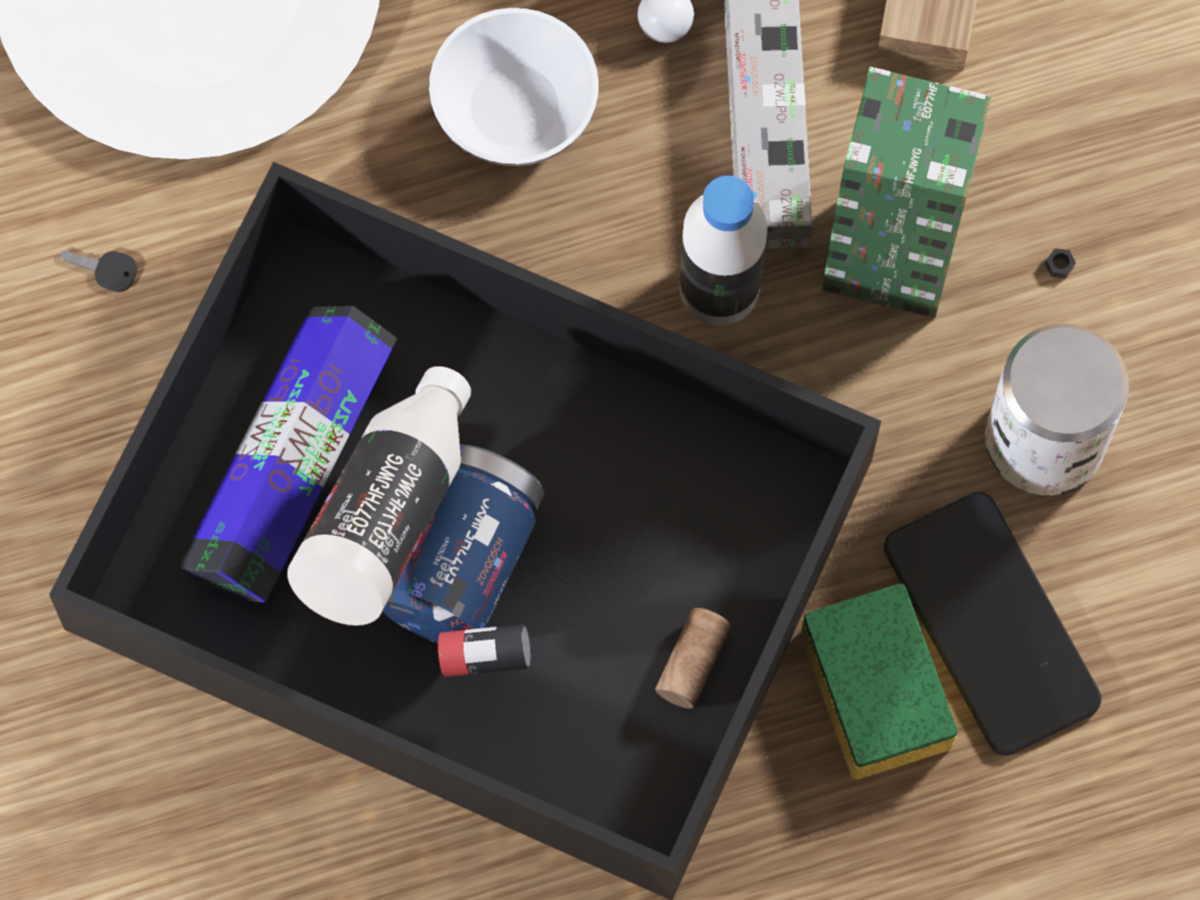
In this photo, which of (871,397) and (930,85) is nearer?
(930,85)

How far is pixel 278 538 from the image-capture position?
234.9 cm

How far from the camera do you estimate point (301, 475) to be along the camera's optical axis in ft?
7.737

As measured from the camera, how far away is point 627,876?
2321mm

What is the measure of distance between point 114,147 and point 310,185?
0.487ft

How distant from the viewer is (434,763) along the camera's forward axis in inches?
89.64

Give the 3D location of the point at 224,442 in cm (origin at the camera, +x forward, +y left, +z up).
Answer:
(241.3, 22.9, 0.5)

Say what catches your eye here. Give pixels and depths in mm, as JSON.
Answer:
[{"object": "phone", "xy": [992, 623], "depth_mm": 2376}, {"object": "nut", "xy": [1063, 255], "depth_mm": 2454}]

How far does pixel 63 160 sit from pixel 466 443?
0.315 metres

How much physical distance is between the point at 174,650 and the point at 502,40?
0.458 metres

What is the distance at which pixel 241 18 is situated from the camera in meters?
2.502

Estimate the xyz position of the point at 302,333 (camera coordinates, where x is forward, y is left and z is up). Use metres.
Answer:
(2.405, 0.181, 0.071)

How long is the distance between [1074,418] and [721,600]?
0.797ft

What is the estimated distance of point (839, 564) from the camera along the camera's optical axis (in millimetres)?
2395

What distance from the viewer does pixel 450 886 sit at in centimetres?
233.0

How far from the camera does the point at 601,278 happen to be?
2.453 meters

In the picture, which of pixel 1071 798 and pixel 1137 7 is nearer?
pixel 1071 798
